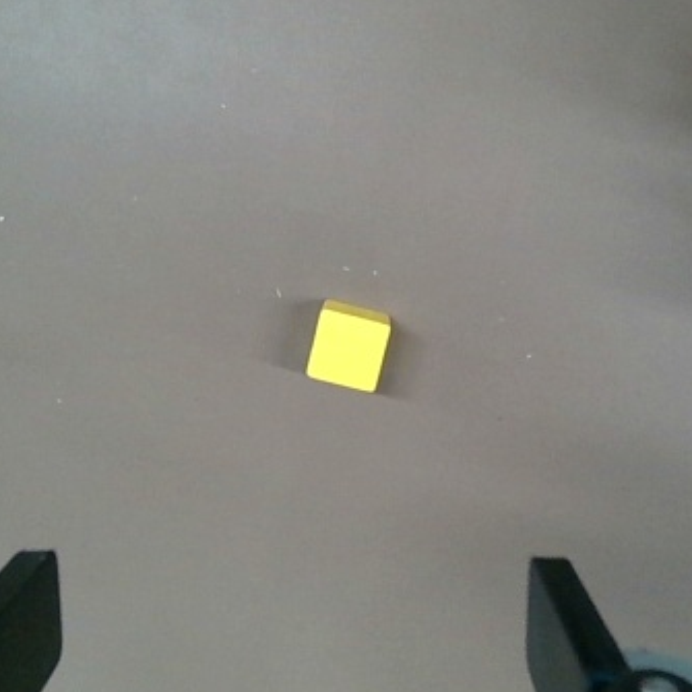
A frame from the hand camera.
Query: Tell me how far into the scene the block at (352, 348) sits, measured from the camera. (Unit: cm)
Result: 55.4
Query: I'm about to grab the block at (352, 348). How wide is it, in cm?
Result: 5.1
